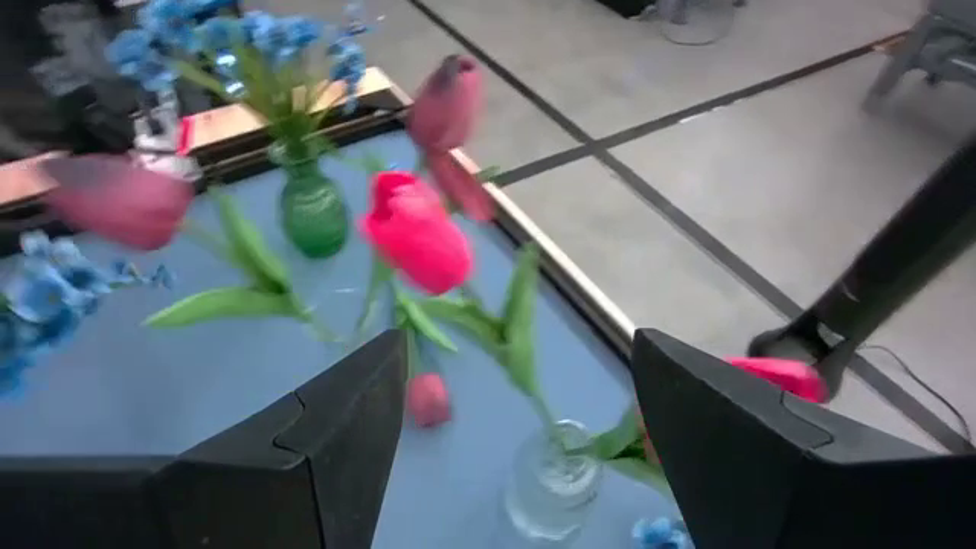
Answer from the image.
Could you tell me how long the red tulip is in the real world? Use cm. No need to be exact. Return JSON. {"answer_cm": 5}
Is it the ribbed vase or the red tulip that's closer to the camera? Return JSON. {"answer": "red tulip"}
